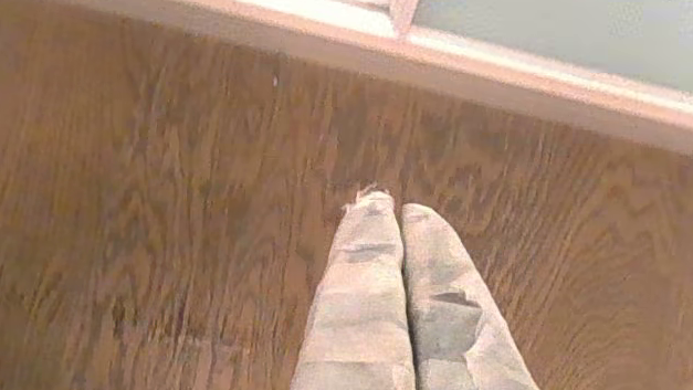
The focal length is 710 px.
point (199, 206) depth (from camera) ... 24 inches
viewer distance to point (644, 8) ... 19 inches
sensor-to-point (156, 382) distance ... 23 inches
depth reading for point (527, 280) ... 25 inches
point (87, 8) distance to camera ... 25 inches
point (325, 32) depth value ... 24 inches
